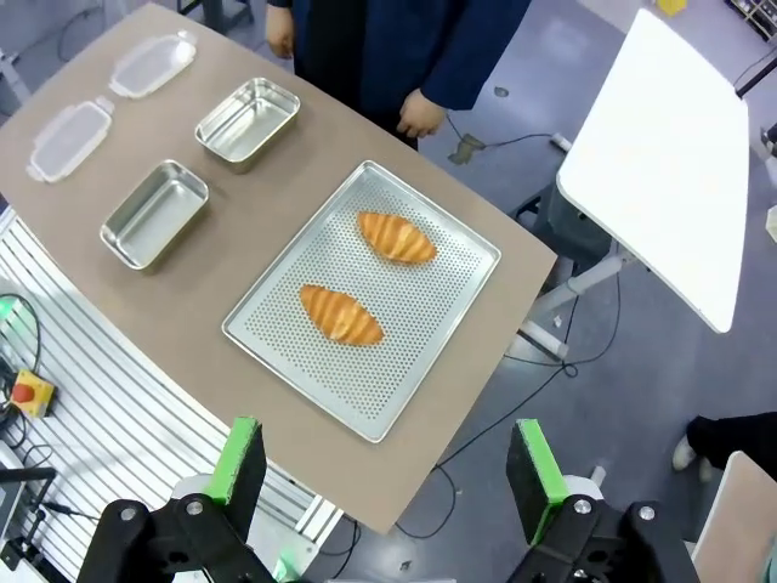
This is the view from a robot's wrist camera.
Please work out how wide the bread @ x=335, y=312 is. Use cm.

About 6.9 centimetres, judging by the image.

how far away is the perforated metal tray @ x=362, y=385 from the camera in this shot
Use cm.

About 68.2 centimetres.

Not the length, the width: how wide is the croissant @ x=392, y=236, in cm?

Best guess: 6.8 centimetres.

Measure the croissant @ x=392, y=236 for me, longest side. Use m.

About 0.141 metres, I think.

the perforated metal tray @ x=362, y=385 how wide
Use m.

The perforated metal tray @ x=362, y=385: about 0.310 metres.

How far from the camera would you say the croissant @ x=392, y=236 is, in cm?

71.3 centimetres, roughly.

